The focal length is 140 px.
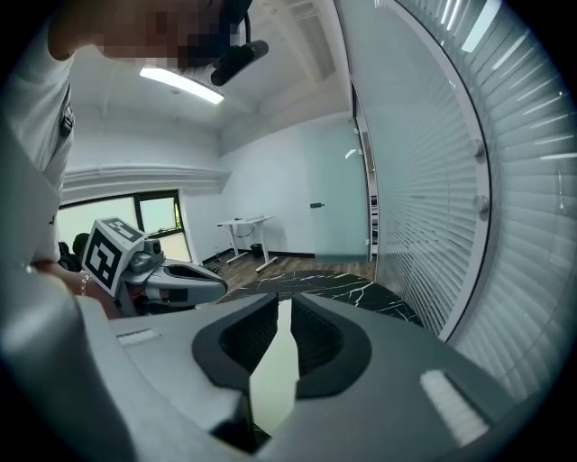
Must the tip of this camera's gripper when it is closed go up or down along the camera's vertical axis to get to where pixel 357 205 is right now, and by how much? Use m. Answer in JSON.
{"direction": "up", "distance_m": 0.376}

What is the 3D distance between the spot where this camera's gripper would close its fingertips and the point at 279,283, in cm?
63.3

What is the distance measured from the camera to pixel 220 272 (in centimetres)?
245.7

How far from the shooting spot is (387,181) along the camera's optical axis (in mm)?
773

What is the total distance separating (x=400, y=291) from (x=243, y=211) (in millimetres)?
3028

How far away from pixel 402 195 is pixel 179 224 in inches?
145.26

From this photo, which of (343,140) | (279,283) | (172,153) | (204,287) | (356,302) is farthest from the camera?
(172,153)

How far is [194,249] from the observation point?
8.906 feet

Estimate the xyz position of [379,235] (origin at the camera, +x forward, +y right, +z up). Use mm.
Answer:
(1127, 856, -87)

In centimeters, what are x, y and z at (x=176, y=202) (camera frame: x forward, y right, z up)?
(255.6, -247.5, 53.7)

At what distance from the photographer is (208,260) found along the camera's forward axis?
301.3 centimetres

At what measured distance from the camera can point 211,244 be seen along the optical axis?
307.7 centimetres

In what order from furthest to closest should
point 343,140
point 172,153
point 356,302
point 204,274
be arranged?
point 172,153, point 343,140, point 356,302, point 204,274

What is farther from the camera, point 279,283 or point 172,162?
point 172,162

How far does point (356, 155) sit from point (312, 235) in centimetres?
151.3

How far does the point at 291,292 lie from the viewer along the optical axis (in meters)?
0.60

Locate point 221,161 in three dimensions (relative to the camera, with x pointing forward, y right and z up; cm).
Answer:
(311.3, -167.2, 167.5)

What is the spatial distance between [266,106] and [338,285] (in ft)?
11.25

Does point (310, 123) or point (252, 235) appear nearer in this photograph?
point (310, 123)

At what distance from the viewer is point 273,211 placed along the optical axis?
269.7cm

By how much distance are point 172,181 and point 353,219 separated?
3487mm

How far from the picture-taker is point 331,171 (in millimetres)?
1965

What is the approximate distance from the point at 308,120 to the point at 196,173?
2.49 m

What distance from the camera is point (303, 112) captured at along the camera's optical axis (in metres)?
2.08

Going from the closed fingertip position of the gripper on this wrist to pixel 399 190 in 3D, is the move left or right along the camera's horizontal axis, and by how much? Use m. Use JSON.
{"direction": "right", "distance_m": 0.599}

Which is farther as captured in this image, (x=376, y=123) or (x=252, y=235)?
(x=252, y=235)

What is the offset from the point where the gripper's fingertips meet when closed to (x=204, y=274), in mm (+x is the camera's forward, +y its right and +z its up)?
(75, -117, -19)
